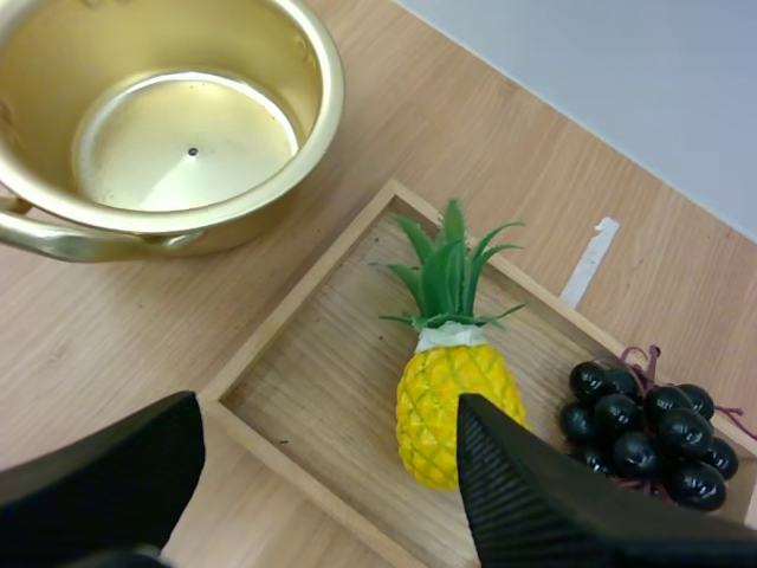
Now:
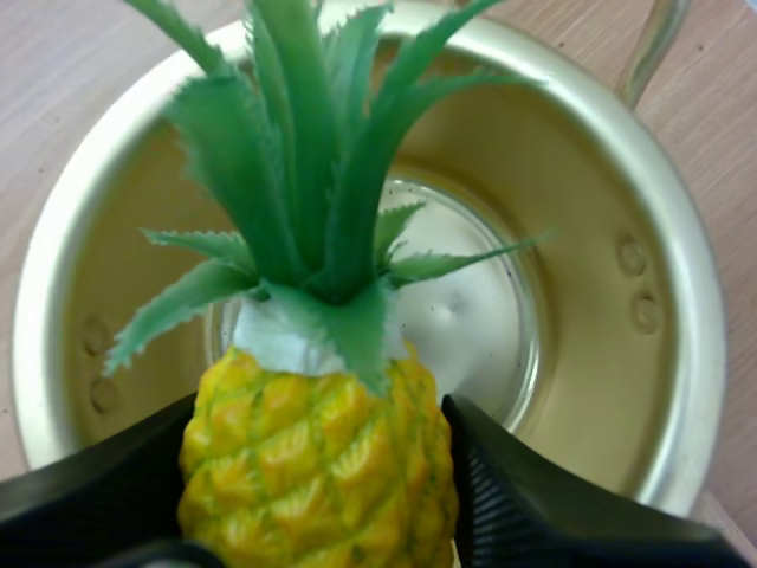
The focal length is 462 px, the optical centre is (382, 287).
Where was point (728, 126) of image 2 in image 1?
[376, 39]
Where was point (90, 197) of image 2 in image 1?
out of view
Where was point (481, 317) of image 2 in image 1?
[259, 138]
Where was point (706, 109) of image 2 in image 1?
[363, 33]
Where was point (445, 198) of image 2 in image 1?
[224, 83]
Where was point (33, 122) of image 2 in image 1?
out of view
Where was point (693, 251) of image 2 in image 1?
[308, 17]
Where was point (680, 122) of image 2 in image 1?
[351, 39]
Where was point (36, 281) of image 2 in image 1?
out of view
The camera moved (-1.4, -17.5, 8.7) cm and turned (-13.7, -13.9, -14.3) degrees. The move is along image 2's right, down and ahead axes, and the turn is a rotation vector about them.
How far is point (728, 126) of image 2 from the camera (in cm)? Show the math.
In image 1: (376, 39)
Lens distortion: small
With the camera's turn undone = (376, 39) rotated by (13.7, 13.9, 14.3) degrees = (593, -121)
Disparity in y = -121 − 126 = -247 px
Pixels from centre = -121 − 287 = -408 px
Depth = (focal length × move down − pixels from centre × move ahead) ÷ disparity = (462 × (-17.5) − (-408) × 8.7) ÷ (-247) = (-8085 − (-3549.6)) ÷ (-247) = -4535.4 ÷ (-247) = 18.4 cm
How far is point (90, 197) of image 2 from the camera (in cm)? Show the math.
In image 1: out of view, so can't triangulate
Depth by eye ≈ 10.7 cm
